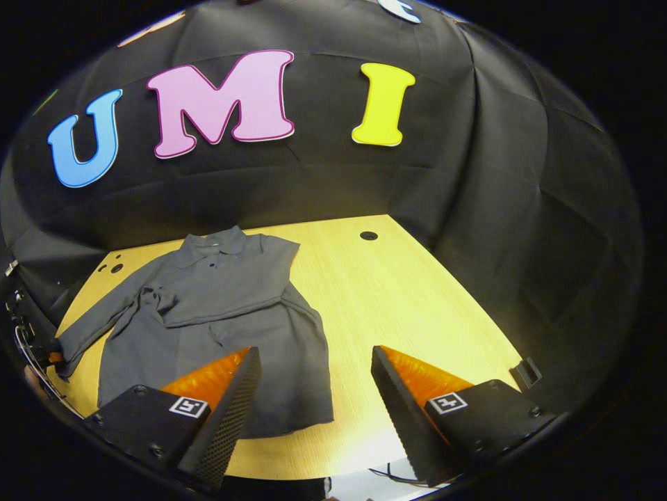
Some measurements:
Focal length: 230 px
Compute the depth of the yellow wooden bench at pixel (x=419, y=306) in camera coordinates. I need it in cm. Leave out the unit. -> 42.1
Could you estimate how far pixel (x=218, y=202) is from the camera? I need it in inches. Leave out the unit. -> 22.0
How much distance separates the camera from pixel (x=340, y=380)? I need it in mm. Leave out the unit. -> 283
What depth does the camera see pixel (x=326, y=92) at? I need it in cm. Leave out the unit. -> 39.7
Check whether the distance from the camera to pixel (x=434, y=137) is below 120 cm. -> Yes
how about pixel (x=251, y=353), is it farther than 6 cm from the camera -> Yes
